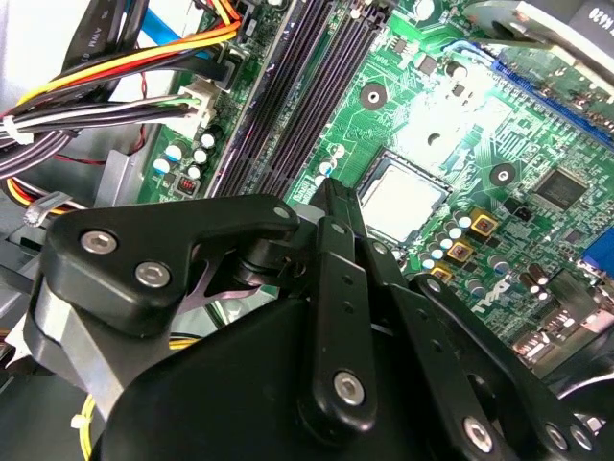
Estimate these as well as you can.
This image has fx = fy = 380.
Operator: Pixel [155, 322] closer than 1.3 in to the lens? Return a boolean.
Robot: false
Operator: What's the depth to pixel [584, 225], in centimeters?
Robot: 19.6
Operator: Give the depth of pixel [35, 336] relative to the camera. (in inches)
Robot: 3.1
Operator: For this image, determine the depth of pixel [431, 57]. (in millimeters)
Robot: 162
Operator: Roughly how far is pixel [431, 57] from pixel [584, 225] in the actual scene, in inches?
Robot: 4.8
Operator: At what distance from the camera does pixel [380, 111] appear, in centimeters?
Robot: 17.4
